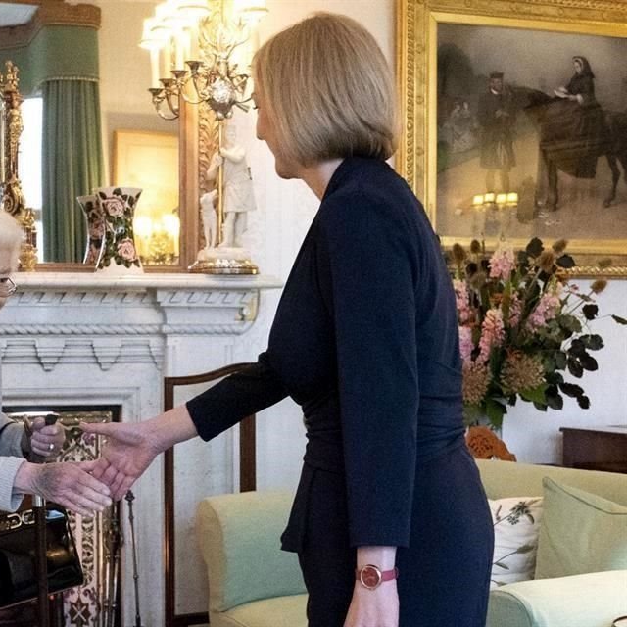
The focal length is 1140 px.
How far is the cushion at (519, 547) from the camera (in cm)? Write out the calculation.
Edges: (515, 497), (517, 582)
Physical size ~ 23.6 cm
Apparent size = sqrt((517 - 515)**2 + (582 - 497)**2) = 85 px
Depth = focal length * physical size / apparent size = 1140 * 23.6 / 85 = 316.5 cm
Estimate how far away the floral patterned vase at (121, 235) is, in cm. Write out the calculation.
Edges: (119, 187), (119, 272)
Physical size ~ 31.1 cm
Apparent size = 272 - 187 = 85 px
Depth = focal length * physical size / apparent size = 1140 * 31.1 / 85 = 417.1 cm
